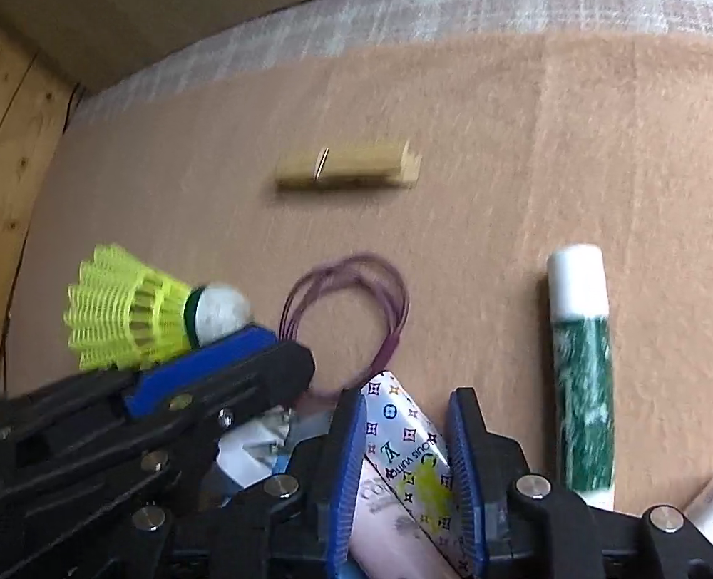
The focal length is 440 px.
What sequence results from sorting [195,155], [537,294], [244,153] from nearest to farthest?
1. [537,294]
2. [244,153]
3. [195,155]

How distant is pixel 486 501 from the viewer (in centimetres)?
7.1

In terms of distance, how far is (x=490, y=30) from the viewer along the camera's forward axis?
148 mm

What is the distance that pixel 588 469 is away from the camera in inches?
3.48

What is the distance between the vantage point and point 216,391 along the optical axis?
0.371 feet

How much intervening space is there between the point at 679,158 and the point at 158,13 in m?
0.338

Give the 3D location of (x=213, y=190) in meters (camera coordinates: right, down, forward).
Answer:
(-0.073, -0.050, 0.212)

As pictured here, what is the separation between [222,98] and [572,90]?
0.192 meters

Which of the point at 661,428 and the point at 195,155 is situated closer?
the point at 661,428

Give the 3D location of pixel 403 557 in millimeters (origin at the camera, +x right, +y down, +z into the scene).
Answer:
(11, 69, 99)

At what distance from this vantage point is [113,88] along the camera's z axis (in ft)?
1.226

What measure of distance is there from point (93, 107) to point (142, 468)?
0.465 m

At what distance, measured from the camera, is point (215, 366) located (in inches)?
5.50

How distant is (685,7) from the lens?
10.5 cm

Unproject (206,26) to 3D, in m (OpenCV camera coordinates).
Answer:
(-0.113, -0.187, 0.263)

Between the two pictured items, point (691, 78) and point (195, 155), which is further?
point (195, 155)

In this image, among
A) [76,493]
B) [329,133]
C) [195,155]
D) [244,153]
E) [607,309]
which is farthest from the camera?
[195,155]

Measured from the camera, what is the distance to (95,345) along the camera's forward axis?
160mm

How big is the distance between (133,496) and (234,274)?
4.88 inches

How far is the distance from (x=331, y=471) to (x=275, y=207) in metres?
0.125

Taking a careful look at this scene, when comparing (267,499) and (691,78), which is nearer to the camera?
(267,499)

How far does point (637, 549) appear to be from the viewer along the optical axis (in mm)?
55

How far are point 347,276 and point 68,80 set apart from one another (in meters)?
0.513
